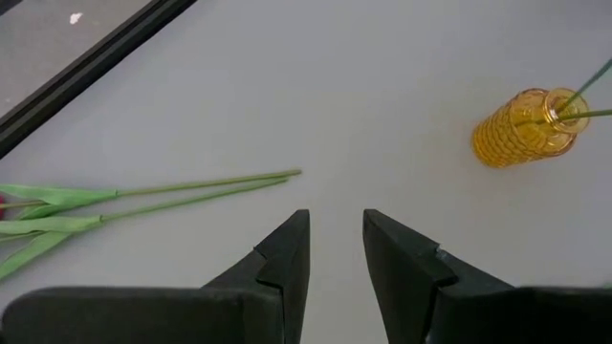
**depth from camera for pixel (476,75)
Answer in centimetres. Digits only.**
39.7

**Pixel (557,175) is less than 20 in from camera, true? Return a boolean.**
true

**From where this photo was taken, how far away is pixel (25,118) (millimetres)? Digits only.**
302

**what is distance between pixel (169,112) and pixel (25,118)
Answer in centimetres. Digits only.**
13.3

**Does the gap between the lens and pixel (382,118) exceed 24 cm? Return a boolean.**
true

